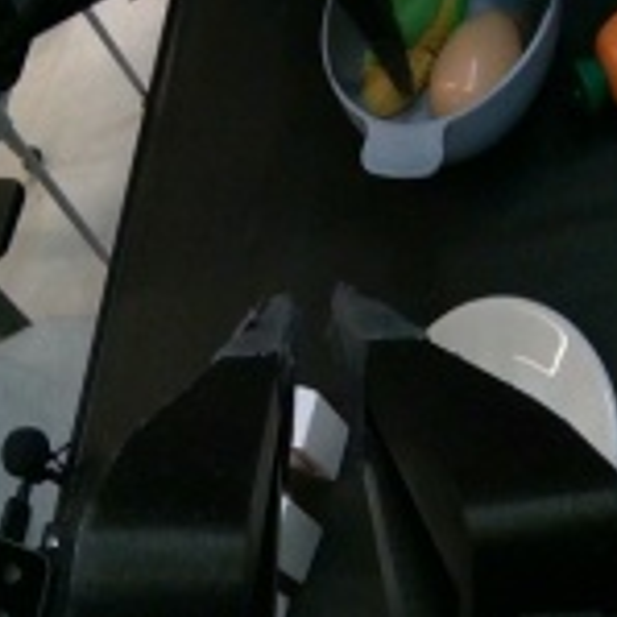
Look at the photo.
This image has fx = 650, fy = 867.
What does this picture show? A robot gripper's two dark jaws reach over a black table that holds a bowl of toy-like food, a round white object and some small white blocky pieces.
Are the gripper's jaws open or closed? Slightly open
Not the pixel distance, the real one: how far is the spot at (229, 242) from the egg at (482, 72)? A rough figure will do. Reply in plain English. About 19 cm, straight-line.
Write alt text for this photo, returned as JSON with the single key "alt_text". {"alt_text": "View between two black gripper jaws over a dark table, with a handled bowl of food items at the top and a shiny white round object at the right."}
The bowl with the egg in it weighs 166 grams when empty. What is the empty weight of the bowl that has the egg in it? The bowl weighs 166 grams when empty.
